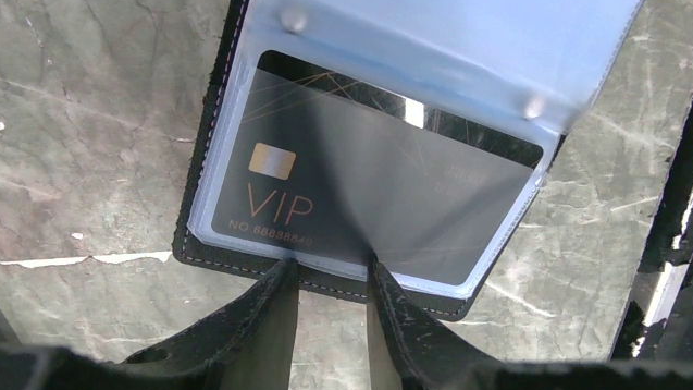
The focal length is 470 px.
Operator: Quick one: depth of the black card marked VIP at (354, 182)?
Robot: 5.3 inches
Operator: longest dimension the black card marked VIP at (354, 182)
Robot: 3.3 inches
